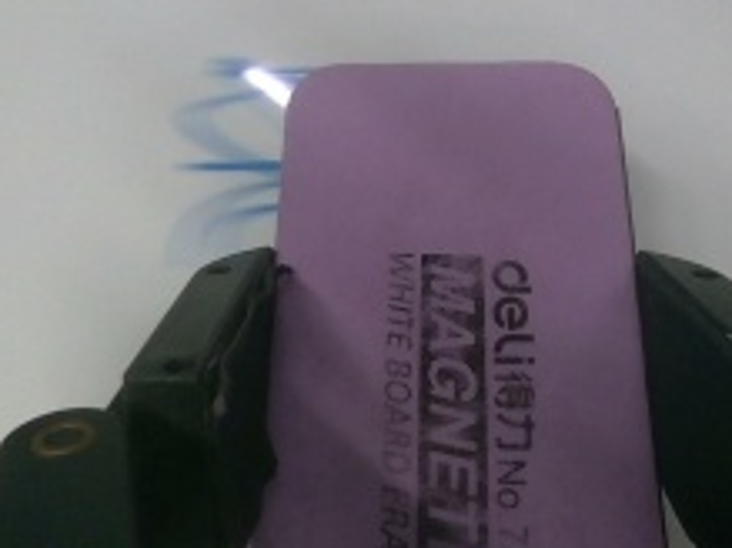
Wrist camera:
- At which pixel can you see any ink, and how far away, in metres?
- (215,162), 0.14 meters
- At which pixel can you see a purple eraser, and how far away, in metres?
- (459,355), 0.09 meters
